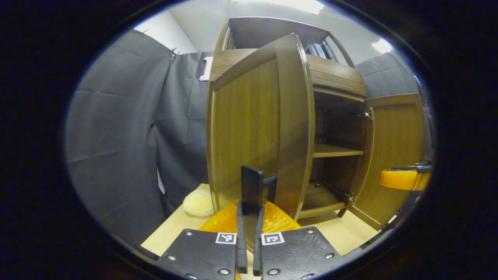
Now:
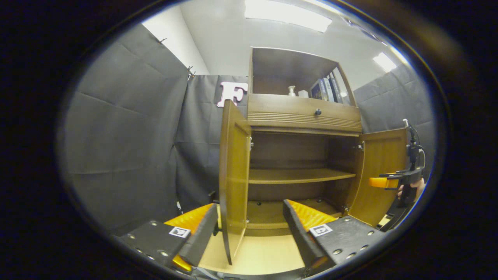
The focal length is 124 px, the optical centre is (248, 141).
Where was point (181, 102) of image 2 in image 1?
[162, 80]
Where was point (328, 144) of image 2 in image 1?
[326, 116]
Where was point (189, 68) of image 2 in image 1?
[173, 50]
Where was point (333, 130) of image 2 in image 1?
[330, 88]
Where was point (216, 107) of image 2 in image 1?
[198, 80]
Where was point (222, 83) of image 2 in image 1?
[206, 58]
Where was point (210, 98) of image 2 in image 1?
[192, 74]
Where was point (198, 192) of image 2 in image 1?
[181, 173]
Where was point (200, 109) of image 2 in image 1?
[181, 85]
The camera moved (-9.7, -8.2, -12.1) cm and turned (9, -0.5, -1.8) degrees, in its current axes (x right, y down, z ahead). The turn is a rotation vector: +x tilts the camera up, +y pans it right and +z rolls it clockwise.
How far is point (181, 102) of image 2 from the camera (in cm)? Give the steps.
Same point in image 1: (162, 80)
Lens distortion: too large to triangulate
Depth by eye ≈ 95.7 cm
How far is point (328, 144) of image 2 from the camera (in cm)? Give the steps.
Same point in image 1: (326, 116)
Lens distortion: too large to triangulate
Depth by eye ≈ 77.5 cm
